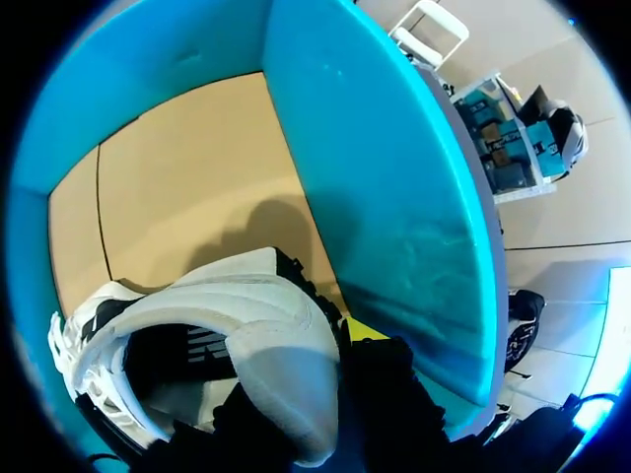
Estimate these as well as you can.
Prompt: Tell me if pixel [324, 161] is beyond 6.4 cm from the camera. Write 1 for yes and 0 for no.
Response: 1

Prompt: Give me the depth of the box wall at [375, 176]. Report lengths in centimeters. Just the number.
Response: 8.1

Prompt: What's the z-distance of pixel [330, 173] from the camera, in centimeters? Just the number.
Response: 11.6

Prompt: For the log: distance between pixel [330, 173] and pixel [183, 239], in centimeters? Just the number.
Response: 12.7

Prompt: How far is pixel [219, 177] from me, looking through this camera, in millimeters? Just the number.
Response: 149

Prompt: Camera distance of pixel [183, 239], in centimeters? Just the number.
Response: 13.9

